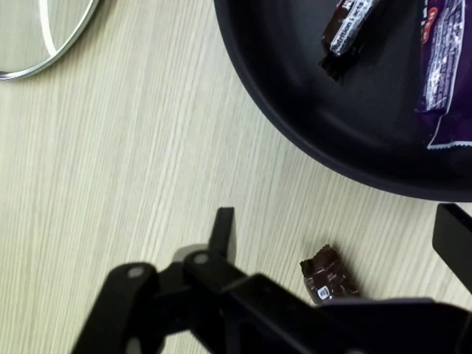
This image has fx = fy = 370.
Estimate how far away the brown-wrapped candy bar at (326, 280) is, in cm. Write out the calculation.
Physical size ≈ 3.4 cm
Edge pixels: (308, 291), (348, 268)
Apparent size = √((348 - 308)² + (291 - 268)²) = 46 px
Distance from the camera = focal length · physical size / apparent size = 370 · 3.4 / 46 = 27.3 cm
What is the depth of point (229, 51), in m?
0.241
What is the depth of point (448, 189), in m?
0.201
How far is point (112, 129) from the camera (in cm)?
33.9
